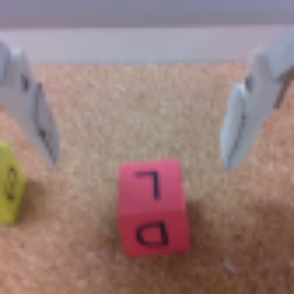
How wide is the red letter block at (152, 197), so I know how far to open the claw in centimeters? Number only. 3.0
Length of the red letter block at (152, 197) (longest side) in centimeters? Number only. 4.7
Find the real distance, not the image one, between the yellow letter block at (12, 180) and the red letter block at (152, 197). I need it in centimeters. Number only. 9.0
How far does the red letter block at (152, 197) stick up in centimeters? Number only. 3.5
